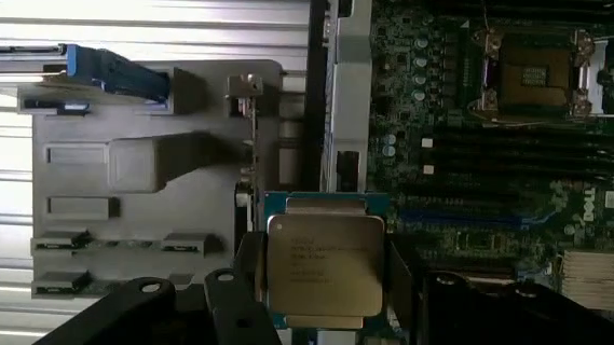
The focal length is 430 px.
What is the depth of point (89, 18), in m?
0.37
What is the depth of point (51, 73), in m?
0.22
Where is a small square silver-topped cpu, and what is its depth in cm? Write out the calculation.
Pixel: (325, 258)
Opposite edges: (323, 318), (326, 214)
Size in pixels = √((326 − 323)² + (318 − 214)²) = 104 px
Physical size ≈ 3.4 cm
Depth = focal length × physical size ÷ size in pixels = 430 × 3.4 ÷ 104 = 14.1 cm
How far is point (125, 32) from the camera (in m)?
0.37
